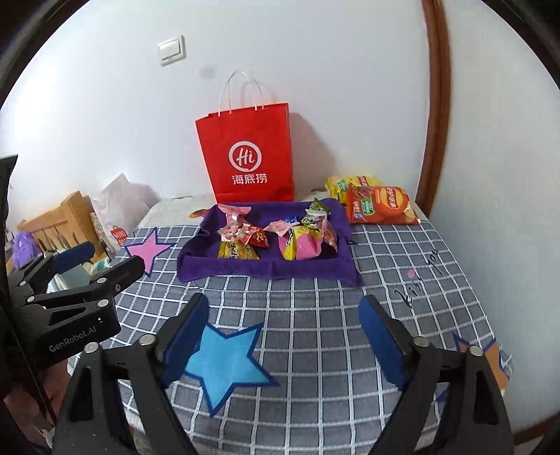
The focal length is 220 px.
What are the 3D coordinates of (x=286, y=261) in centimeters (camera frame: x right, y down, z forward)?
(0.3, 4.3, 39.5)

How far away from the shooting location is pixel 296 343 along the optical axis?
0.30m

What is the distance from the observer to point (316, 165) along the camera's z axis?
0.65 metres

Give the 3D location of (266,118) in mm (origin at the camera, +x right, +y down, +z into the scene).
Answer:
(-43, -280, 446)

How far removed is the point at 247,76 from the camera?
47.1 cm

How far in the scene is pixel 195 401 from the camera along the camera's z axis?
226 mm

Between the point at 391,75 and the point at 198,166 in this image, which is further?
the point at 198,166

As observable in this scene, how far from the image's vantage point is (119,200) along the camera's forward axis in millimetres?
570

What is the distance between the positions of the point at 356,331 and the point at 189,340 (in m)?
0.29

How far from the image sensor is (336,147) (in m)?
0.61

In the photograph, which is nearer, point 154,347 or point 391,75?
point 154,347

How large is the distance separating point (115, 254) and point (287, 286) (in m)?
0.81

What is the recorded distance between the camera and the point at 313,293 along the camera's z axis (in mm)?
369

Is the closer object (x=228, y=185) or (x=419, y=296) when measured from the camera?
(x=419, y=296)

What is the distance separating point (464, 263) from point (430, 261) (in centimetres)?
23.1

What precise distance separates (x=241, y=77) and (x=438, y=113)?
0.61 metres

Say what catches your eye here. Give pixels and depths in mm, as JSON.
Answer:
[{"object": "red paper bag", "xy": [245, 154], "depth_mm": 506}, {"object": "purple cloth tray", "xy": [266, 271], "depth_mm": 397}]

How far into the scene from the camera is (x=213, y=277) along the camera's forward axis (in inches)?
16.56
